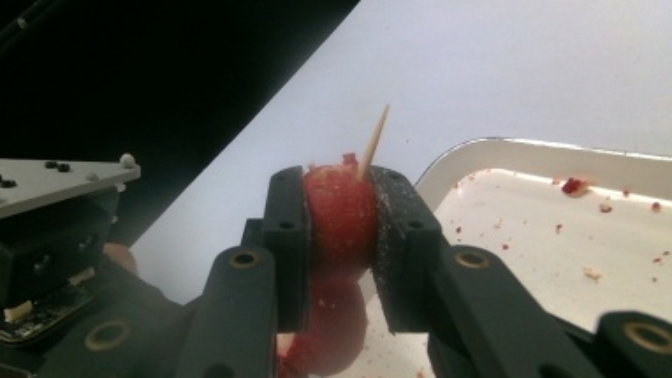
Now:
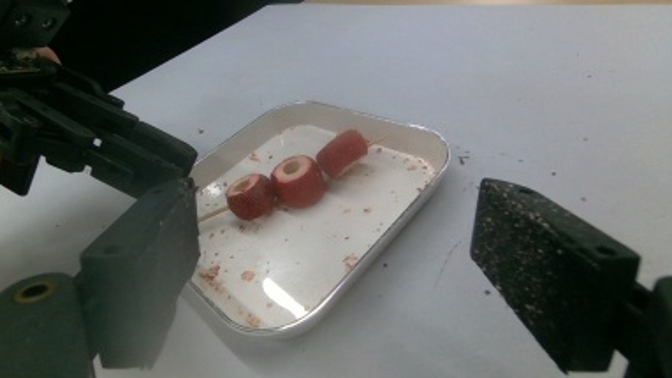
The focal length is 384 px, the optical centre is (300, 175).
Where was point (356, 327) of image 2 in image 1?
out of view
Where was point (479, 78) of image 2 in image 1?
out of view
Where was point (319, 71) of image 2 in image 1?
[471, 75]
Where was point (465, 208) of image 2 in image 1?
out of view
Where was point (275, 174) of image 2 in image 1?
hidden
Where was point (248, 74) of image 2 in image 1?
[373, 98]
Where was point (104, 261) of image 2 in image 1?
on the gripper
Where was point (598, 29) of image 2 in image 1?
out of view
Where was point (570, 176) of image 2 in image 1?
out of view
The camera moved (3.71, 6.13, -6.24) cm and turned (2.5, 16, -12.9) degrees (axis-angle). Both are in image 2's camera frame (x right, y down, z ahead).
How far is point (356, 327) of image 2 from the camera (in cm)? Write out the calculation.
Same point in image 1: out of view, so can't triangulate
Estimated depth ≈ 15.9 cm
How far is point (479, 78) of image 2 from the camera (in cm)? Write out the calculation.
Same point in image 1: out of view, so can't triangulate
Estimated depth ≈ 28.0 cm
